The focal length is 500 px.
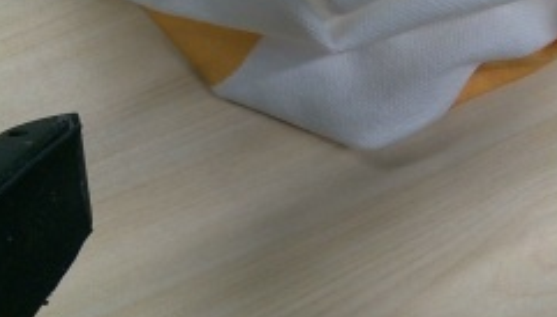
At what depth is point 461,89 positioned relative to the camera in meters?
0.130

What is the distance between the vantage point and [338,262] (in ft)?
0.471

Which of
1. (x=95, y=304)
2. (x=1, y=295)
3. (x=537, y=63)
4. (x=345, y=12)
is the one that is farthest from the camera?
(x=95, y=304)

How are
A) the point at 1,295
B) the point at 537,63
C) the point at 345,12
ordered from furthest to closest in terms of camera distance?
the point at 537,63 → the point at 345,12 → the point at 1,295

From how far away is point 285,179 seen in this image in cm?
14.7

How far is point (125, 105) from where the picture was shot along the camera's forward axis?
151 millimetres

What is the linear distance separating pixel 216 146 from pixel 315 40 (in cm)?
5.4

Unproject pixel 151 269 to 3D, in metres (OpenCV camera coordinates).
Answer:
(-0.036, 0.031, 0.145)

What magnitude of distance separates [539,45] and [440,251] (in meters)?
0.062

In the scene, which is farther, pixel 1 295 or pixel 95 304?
pixel 95 304

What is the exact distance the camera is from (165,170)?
0.148 m

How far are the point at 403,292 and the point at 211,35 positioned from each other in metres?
0.089

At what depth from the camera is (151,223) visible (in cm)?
14.7

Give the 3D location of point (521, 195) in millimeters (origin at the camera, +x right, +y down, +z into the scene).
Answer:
(71, 11, 144)

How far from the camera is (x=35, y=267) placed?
78 mm

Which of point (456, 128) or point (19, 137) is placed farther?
point (456, 128)

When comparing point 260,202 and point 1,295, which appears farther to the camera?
point 260,202

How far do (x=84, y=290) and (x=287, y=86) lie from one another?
3.18 inches

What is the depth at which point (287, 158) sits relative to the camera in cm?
14.8

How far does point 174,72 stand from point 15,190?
8.6 centimetres

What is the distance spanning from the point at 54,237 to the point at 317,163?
8.1 centimetres

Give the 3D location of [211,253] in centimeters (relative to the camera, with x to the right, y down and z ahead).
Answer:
(-1.9, 2.7, 14.5)

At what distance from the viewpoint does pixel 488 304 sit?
0.141 meters
